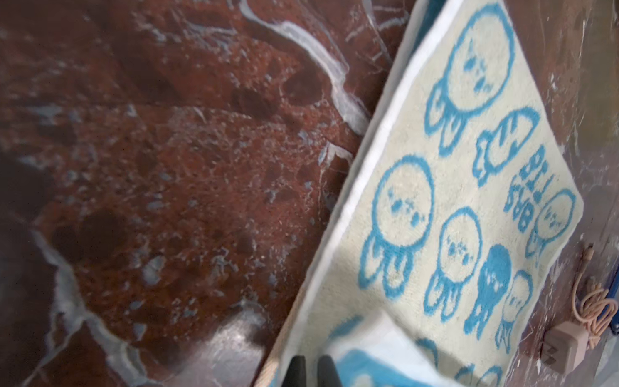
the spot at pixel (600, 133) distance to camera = 32.3 centimeters.
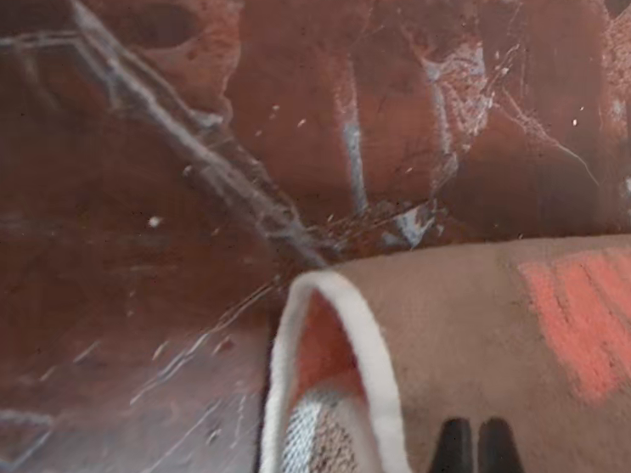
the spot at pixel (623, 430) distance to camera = 12.2 centimeters.
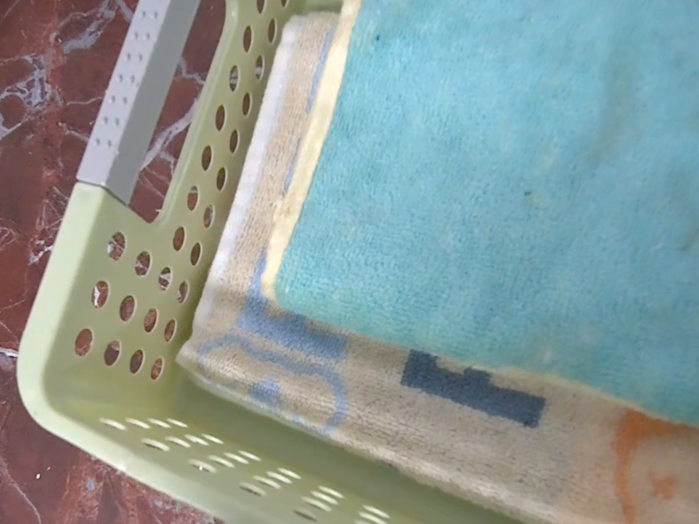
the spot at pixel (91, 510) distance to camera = 19.7 centimeters.
